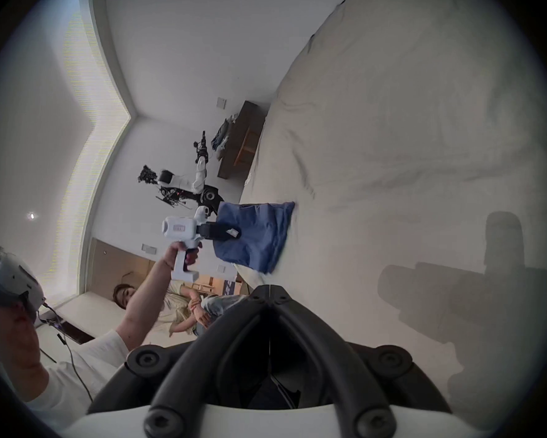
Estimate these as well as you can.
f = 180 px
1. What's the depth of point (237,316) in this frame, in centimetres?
About 7.5 centimetres
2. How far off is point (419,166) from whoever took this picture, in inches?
About 5.6 inches
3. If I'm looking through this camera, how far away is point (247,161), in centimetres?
About 180.6 centimetres
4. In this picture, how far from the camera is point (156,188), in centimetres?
About 195.9 centimetres
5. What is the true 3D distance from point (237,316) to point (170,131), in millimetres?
About 2805 millimetres
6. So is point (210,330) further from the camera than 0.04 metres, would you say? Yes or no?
Yes
